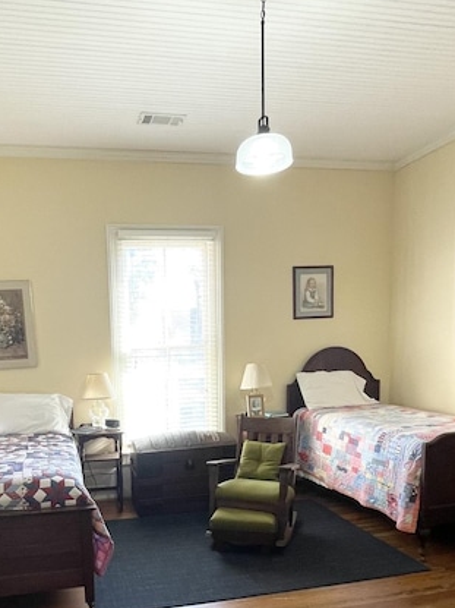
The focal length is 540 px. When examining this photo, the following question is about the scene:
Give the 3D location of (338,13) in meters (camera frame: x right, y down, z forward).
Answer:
(0.55, -1.47, 3.37)

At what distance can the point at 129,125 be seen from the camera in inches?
180

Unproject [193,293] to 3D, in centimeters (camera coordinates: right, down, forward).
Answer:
(-34, -5, 516)

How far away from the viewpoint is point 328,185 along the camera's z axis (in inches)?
223

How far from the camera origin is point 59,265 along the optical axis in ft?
15.6

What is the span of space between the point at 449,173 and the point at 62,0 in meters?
3.48

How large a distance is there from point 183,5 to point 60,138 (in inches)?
75.9

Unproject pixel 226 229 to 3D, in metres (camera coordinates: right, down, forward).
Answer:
(-0.05, -0.63, 5.29)

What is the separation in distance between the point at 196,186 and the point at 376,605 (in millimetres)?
3803

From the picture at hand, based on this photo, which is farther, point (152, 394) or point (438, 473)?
point (152, 394)

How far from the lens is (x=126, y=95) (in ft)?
13.3

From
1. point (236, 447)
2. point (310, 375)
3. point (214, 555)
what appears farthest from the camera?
point (310, 375)

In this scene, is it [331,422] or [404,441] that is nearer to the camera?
[404,441]

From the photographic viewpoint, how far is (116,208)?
4.97 meters

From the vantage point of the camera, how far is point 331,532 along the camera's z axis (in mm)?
3768

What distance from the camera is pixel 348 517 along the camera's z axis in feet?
13.5

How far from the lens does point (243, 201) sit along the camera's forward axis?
5.37 metres

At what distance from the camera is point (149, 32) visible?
11.0 feet

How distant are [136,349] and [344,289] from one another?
2.15m

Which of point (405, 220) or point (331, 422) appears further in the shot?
point (405, 220)

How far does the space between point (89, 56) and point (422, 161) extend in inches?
128

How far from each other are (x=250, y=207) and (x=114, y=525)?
3153mm

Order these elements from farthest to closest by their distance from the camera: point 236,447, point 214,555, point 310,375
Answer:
point 310,375, point 236,447, point 214,555
